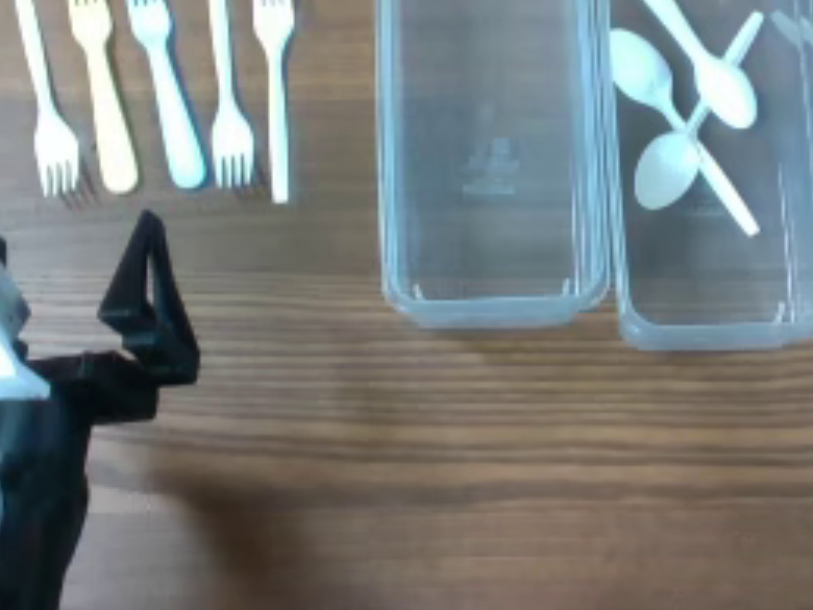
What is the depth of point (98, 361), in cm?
67.5
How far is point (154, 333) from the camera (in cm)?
69.1
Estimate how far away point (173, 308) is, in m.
0.729
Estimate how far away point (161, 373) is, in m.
0.720
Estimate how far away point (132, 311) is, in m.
0.676
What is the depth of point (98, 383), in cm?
67.8
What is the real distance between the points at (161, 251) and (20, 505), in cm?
16.6
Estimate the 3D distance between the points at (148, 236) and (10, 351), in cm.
8.8
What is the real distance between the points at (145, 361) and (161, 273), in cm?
5.0
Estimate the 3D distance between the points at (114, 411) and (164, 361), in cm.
3.7
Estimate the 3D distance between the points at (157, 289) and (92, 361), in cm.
7.0
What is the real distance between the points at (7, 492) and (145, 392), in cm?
12.3
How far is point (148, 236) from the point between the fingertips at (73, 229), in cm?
5.5
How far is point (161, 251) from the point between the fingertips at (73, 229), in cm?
5.6
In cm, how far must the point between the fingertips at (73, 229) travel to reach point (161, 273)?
6.1
